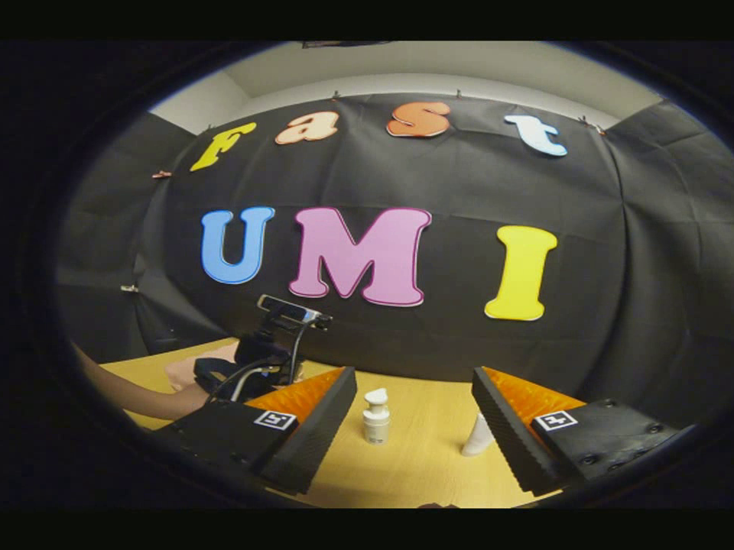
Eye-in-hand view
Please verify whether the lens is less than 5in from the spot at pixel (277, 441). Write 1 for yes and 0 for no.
1

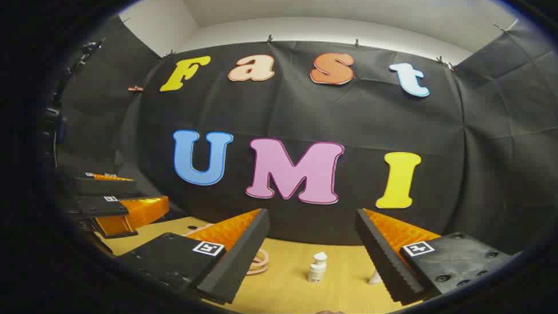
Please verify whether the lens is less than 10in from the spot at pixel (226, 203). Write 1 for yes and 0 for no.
0

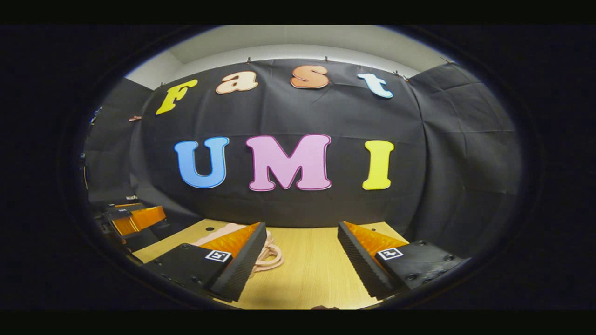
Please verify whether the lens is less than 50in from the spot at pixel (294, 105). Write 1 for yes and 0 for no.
1

